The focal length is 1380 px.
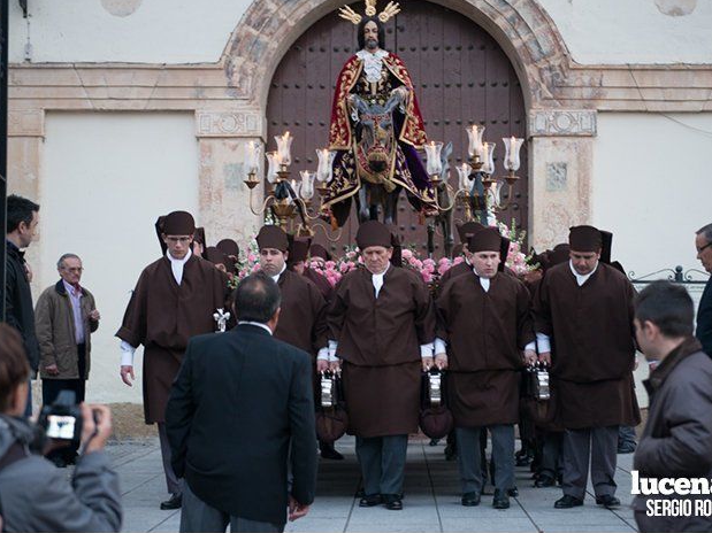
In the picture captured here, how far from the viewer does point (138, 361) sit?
1543cm

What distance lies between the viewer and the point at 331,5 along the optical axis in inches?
633

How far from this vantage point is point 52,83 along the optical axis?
15751 mm

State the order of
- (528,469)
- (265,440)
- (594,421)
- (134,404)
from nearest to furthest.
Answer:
(265,440), (594,421), (528,469), (134,404)

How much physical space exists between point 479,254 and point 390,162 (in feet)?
6.91

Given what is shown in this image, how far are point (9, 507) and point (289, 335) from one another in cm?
630

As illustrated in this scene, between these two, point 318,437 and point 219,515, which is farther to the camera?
point 318,437

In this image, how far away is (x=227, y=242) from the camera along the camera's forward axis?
12.9 meters

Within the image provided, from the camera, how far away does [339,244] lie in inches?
647

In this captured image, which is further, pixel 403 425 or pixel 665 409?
pixel 403 425

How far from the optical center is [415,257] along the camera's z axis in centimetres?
1177

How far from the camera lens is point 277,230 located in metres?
10.3

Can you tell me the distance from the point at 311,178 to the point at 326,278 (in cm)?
163

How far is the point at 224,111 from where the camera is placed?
15717 millimetres

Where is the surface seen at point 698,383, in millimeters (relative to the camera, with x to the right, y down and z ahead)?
(1216, 414, 4873)

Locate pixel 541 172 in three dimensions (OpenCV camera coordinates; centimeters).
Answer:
(210, -106, 1562)

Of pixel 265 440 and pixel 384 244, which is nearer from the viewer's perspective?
pixel 265 440

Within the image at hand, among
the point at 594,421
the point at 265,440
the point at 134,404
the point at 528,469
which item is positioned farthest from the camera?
the point at 134,404

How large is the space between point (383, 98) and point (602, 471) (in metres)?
3.98

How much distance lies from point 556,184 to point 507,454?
20.7ft

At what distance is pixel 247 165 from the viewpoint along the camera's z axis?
478 inches

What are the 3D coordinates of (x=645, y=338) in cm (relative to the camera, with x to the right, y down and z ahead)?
(108, 27, 511)

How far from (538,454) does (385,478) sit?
188cm
